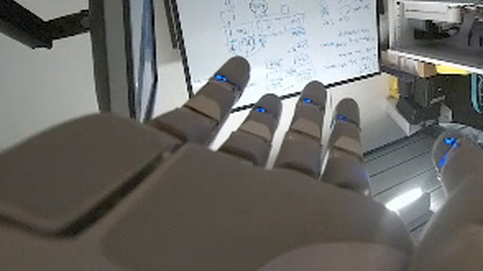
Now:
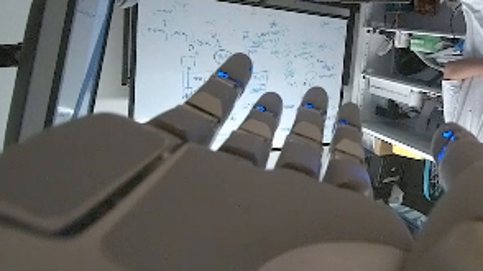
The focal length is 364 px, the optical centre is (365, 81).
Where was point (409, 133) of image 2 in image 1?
[451, 51]
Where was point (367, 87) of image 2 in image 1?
[402, 13]
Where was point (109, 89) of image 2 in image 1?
[164, 54]
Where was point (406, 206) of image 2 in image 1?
[456, 123]
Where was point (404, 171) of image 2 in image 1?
[450, 89]
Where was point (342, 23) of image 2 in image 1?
out of view
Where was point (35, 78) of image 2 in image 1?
[108, 27]
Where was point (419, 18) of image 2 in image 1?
out of view
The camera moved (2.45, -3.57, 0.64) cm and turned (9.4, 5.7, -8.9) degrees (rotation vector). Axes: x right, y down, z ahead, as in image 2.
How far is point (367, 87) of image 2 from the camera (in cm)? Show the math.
In image 1: (402, 13)
Lens distortion: small, but non-square pixels can throw off triangulation
Estimated depth ~ 244.2 cm
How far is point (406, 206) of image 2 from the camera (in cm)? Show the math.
In image 1: (456, 123)
Lens distortion: small, but non-square pixels can throw off triangulation
Estimated depth ~ 248.5 cm
